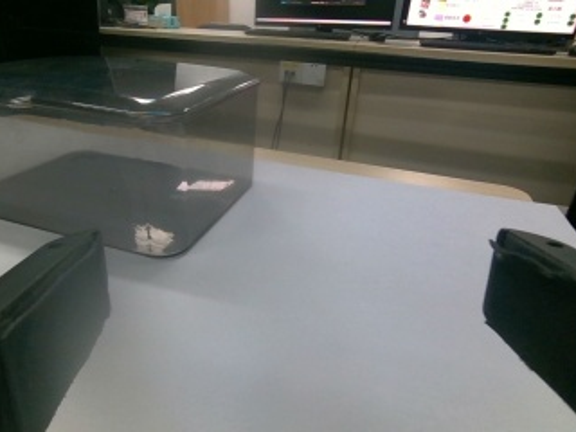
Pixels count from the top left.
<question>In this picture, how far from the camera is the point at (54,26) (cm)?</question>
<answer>124.2 centimetres</answer>
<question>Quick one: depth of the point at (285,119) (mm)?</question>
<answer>1545 millimetres</answer>
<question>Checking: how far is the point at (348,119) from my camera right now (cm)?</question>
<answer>150.9 centimetres</answer>
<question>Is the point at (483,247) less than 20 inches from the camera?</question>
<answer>yes</answer>
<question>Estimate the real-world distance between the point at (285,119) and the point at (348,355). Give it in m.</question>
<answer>1.416 metres</answer>
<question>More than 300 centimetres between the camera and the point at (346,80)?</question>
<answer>no</answer>
